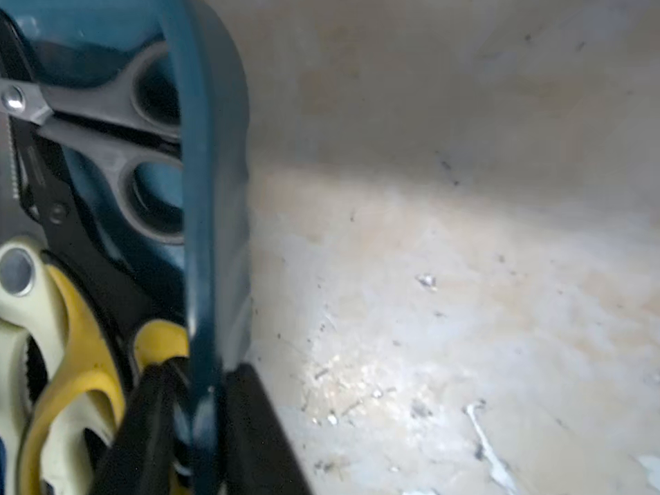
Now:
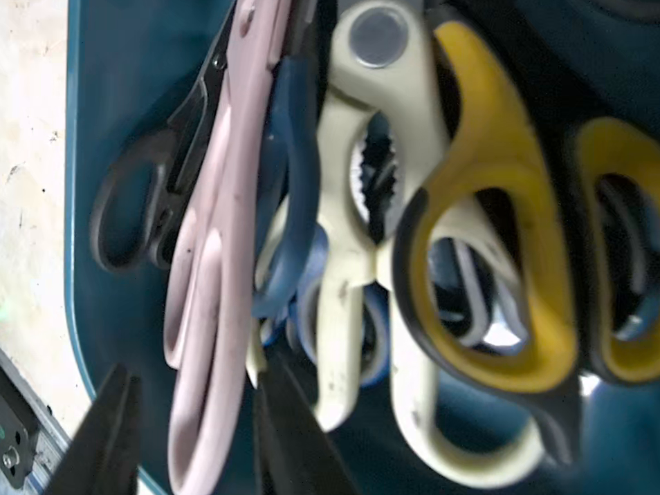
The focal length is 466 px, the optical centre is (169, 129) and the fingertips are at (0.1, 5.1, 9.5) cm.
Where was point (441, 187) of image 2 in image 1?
[45, 401]
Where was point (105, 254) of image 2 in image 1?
out of view
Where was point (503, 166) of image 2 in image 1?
[89, 374]
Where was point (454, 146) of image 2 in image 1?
[59, 360]
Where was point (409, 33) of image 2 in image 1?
[34, 267]
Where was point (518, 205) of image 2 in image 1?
[110, 399]
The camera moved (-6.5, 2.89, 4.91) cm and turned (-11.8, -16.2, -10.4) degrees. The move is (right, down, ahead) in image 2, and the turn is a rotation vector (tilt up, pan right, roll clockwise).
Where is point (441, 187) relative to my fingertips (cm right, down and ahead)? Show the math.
Match in image 1: (45, 401)
Lens distortion: small
Corrected for the turn = (45, 401) rotated by (11.8, 16.2, 10.4) degrees = (151, 265)
Shift in x = 151 − 441 = -290 px
Pixels from centre = 151 − 169 = -18 px
Depth = (focal length × move right − pixels from centre × move ahead) / shift = (466 × (-6.5) − (-18) × 4.91) / (-290) = (-3029 − (-88.38)) / (-290) = -2940.62 / (-290) = 10.1 cm
Right of the camera = (x − centre x) × depth / focal length = (441 − 169) × 10.1 / 466 = 5.9 cm
Down from the camera = (y − centre y) × depth / focal length = (187 − 129) × 10.1 / 466 = 1.3 cm
Offset = (right, down, depth) − fingertips = (5.9, 1.3, 10.1) − (0.1, 5.1, 9.5) = (5.8, -3.8, 0.6) cm
Is that point where the fingertips would close? no
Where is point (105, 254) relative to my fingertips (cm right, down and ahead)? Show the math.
Match in image 1: out of view, so can't triangulate
Depth by eye ≈ 15.3 cm
Right of the camera ≈ -2.1 cm
Down from the camera ≈ 3.8 cm
Offset = (right, down, depth) − fingertips = (-2.1, 3.8, 15.3) − (0.1, 5.1, 9.5) = (-2.2, -1.3, 5.8) cm
Is that point where the fingertips would close? no
